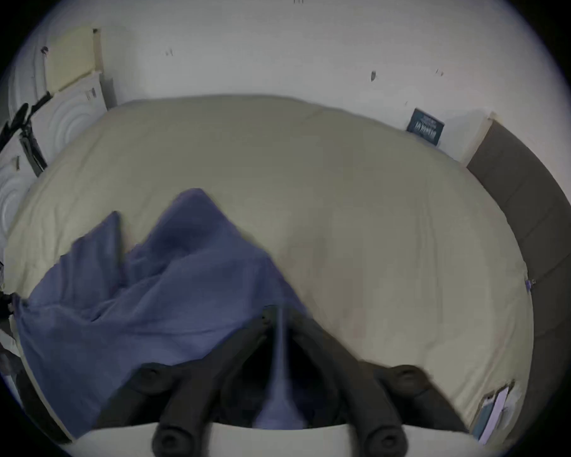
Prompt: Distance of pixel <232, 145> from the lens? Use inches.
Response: About 11.0 in.

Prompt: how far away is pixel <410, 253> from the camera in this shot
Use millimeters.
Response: About 185 mm.

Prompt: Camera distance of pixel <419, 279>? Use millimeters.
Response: About 167 mm.

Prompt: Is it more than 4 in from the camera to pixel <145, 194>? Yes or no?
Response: Yes.

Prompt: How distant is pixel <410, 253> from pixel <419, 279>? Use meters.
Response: About 0.035 m.

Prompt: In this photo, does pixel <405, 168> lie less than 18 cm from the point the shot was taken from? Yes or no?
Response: No.

